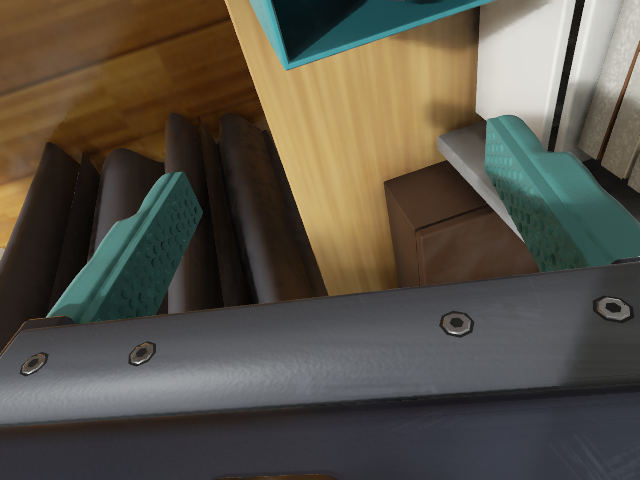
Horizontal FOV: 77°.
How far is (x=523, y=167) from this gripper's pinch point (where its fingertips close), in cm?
6.6

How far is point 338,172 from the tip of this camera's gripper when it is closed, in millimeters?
220

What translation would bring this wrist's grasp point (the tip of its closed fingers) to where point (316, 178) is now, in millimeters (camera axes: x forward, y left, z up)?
(215, 7, 30)

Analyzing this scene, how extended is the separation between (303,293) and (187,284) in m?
0.178

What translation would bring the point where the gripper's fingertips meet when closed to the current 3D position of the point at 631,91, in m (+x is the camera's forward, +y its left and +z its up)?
(0.071, -0.166, 0.055)

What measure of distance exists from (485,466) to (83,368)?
62 millimetres

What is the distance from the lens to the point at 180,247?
0.143m

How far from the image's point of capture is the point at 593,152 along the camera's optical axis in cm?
25.8

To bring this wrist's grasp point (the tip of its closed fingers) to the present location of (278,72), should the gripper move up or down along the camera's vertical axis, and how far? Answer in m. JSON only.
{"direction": "up", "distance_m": 0.097}

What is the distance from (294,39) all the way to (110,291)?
5.53 inches

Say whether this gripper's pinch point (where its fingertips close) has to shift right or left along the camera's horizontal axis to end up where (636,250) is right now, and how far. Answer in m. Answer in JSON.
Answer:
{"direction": "right", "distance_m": 0.057}

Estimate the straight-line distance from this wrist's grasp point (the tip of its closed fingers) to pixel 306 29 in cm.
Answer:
8.6

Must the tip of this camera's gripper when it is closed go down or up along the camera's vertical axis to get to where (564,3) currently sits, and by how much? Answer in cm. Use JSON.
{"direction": "up", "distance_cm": 10.0}

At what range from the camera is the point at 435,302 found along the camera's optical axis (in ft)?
0.206

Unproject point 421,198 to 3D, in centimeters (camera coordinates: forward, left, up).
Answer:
(35.6, -8.9, 3.7)

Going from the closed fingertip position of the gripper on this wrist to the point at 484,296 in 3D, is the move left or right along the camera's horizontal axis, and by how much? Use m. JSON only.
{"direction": "right", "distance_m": 0.021}

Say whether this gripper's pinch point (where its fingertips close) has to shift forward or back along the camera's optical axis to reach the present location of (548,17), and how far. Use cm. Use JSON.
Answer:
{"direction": "forward", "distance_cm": 7.9}

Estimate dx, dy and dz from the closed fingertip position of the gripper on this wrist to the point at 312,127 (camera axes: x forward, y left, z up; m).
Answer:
(0.181, 0.010, 0.066)

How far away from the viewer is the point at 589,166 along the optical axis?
295 millimetres

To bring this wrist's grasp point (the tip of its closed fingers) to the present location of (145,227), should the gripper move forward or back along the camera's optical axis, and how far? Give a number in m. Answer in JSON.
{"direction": "back", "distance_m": 0.025}
